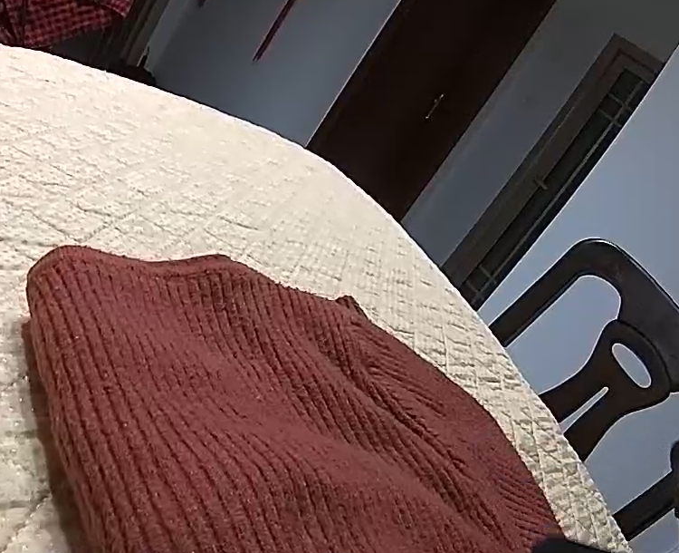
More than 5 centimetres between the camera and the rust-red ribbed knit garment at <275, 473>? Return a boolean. true
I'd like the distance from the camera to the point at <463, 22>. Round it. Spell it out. two hundred fifty-four centimetres
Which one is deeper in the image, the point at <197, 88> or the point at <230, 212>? the point at <197, 88>
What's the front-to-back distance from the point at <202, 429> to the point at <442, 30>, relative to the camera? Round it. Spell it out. two hundred thirty-seven centimetres
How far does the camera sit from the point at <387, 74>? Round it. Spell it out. two hundred forty-eight centimetres
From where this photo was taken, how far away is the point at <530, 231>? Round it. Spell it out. two hundred seventy-seven centimetres
